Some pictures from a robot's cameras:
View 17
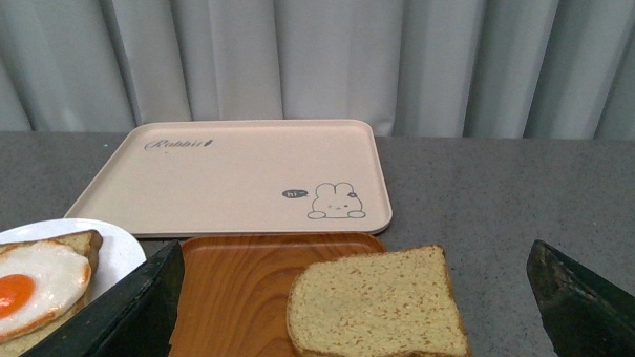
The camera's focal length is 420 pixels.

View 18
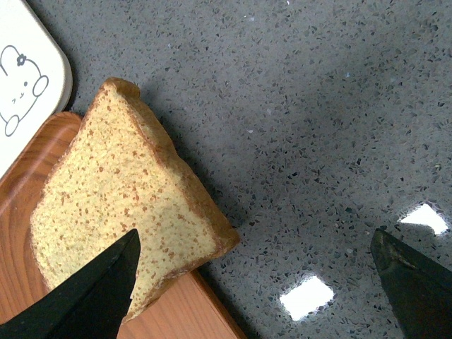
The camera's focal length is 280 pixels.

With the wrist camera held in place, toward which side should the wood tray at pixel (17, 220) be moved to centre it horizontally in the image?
right
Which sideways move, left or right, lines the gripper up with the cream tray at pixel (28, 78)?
left
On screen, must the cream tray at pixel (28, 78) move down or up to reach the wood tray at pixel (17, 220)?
down
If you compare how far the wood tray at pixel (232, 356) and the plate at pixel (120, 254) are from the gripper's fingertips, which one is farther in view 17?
plate
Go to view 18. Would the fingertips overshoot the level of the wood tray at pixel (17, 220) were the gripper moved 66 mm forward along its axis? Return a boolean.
False
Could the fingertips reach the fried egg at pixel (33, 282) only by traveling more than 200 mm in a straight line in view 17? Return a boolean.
True
